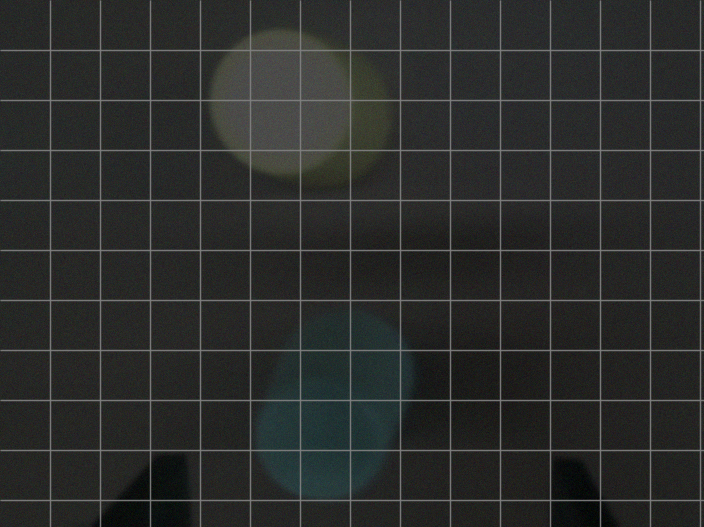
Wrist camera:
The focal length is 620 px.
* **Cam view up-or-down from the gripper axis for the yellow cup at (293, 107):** up
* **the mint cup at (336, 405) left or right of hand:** left
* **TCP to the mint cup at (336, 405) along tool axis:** 9.0 cm
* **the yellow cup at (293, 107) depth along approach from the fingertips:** 8.9 cm
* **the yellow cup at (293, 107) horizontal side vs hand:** left
